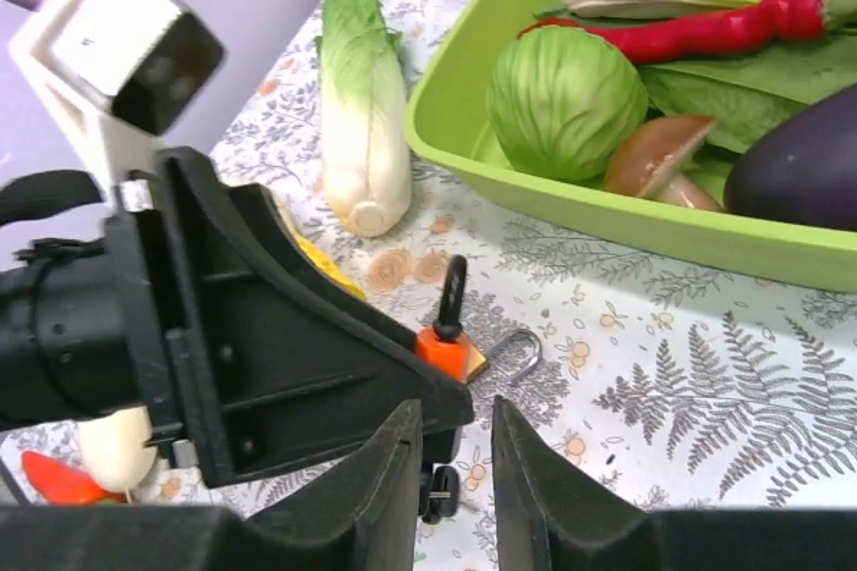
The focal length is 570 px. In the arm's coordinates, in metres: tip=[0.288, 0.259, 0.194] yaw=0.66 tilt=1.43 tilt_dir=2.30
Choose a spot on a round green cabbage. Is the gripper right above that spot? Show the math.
Round green cabbage: pixel (566, 95)
Spot straight below the gripper: (619, 539)
Offset right in the picture ≈ 0.023 m, after correcting for the viewing angle (in raw pixels, the point is left of the landing spot)
Offset up in the picture ≈ 0.222 m
Picture right, in the arm's axes = (cos(yaw), sin(yaw)) = (cos(0.66), sin(0.66)) = (0.790, 0.613)
Picture up, in the arm's axes = (-sin(yaw), cos(yaw)) = (-0.613, 0.790)
Move = offset right × picture right + offset up × picture up = 0.023 × (0.790, 0.613) + 0.222 × (-0.613, 0.790) = (-0.118, 0.189) m
Goal = tip + move = (0.288, 0.259) + (-0.118, 0.189) = (0.170, 0.448) m
Length of the move = √((-0.118)² + 0.189²) = 0.223 m
Lined up (within 0.02 m)? 0.223 ≥ 0.02, so no
